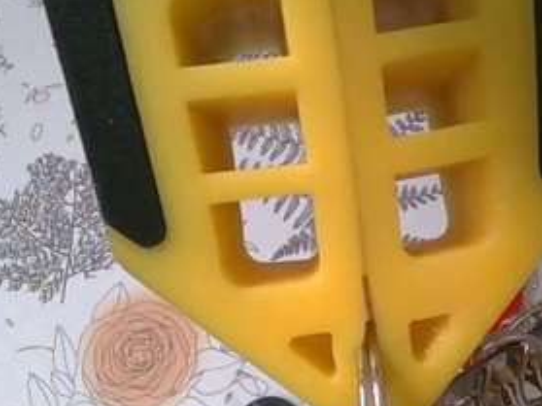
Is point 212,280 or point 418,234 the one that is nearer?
point 212,280

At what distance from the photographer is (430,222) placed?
0.275m

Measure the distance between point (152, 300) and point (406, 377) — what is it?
0.195 metres

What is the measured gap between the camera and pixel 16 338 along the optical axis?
27.1 cm

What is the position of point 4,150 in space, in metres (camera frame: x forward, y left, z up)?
(0.307, 0.102, 0.021)

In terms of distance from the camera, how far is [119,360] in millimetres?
264

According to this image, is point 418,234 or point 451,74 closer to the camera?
point 451,74

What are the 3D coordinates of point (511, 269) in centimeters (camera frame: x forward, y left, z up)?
(8.3, -2.7, -0.7)

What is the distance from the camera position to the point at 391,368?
3.39 inches

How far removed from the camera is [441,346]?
8.6 cm

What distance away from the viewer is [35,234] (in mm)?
289

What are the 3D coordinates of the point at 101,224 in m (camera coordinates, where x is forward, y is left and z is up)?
(0.288, 0.061, -0.008)

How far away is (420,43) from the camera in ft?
0.243

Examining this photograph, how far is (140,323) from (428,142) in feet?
0.674

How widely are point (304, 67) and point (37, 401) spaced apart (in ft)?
0.711

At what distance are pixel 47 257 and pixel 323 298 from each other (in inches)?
8.59

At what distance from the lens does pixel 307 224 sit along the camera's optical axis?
28.0 cm

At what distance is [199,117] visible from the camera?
7.9cm

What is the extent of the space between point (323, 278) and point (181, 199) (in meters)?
0.017

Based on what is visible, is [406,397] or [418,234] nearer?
[406,397]

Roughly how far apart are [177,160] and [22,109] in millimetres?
256
